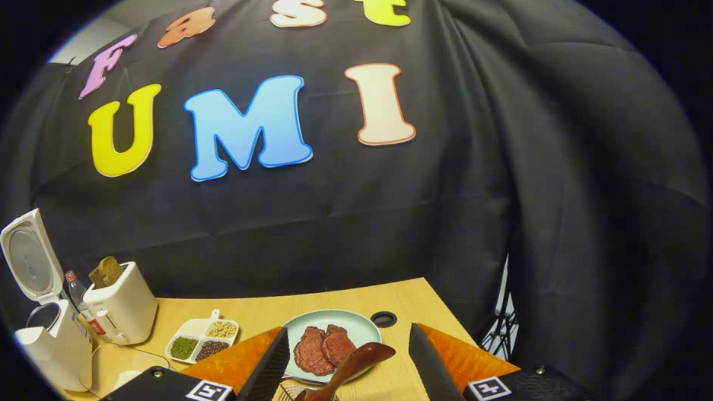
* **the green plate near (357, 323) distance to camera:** 40 centimetres
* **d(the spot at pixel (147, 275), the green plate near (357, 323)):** 70 centimetres
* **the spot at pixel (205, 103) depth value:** 54 centimetres
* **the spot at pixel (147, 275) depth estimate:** 54 centimetres
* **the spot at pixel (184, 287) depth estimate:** 58 centimetres
